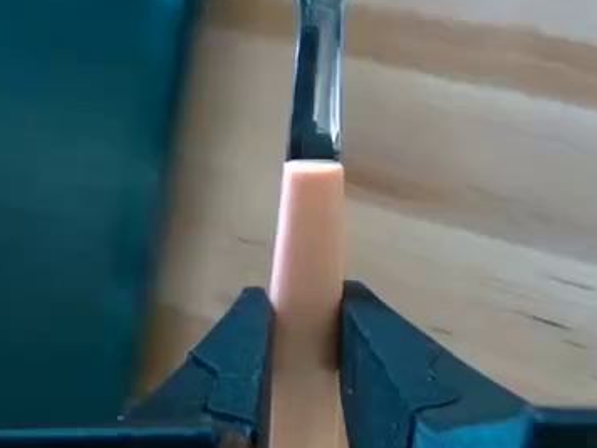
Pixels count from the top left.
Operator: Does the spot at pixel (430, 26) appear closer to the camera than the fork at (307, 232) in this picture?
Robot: no
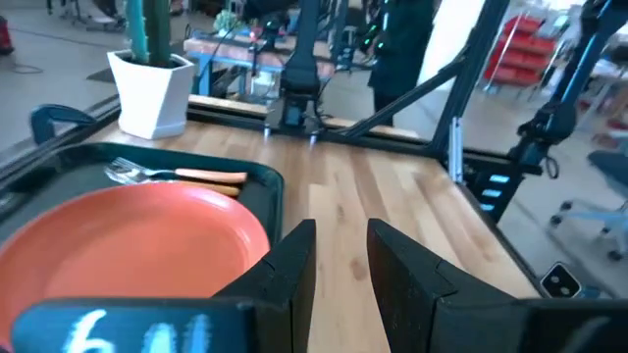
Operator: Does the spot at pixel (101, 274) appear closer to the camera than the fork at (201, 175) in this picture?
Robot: yes
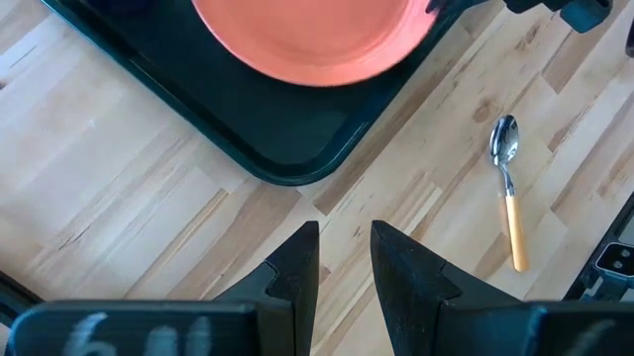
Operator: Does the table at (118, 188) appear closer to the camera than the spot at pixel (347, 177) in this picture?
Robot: yes
